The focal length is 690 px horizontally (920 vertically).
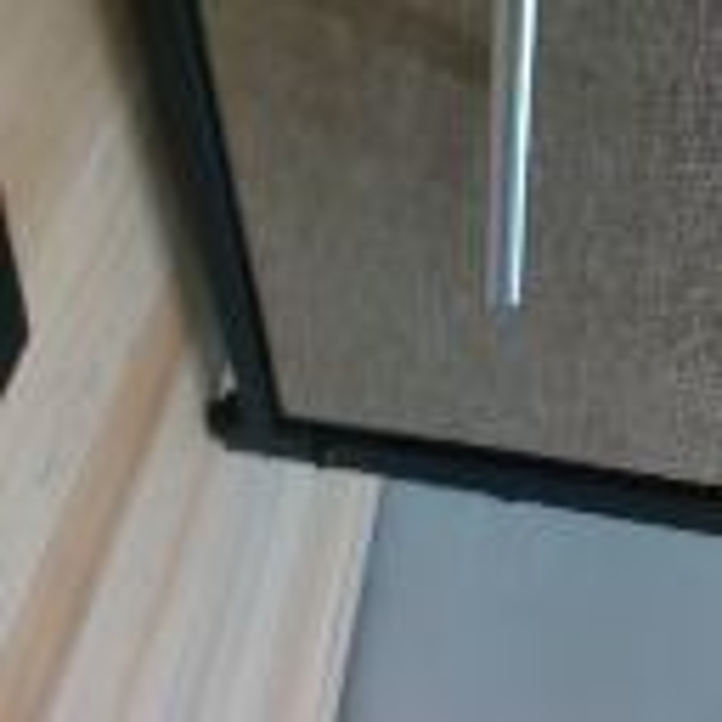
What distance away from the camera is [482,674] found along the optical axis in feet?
2.138

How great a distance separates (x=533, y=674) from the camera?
0.646m

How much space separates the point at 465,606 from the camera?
68.3cm

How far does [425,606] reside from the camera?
27.08 inches

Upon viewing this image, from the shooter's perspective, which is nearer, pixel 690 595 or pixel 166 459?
pixel 166 459

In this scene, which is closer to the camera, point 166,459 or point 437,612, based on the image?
point 166,459

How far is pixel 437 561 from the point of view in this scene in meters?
0.708

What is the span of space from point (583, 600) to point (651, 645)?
6.4 centimetres

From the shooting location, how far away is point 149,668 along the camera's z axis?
0.311 m

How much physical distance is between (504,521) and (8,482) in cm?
57.0

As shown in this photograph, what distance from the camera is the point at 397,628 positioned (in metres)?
0.681

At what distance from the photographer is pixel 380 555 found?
0.720 m

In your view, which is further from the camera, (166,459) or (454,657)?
(454,657)

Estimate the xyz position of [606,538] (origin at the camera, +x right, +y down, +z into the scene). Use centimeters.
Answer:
(24.2, 13.3, 69.6)

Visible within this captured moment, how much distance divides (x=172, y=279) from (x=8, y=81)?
10.5cm

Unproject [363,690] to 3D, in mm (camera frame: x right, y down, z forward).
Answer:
(2, 233, 656)

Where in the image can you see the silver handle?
[510, 155]

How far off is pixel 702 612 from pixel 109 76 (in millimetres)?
624
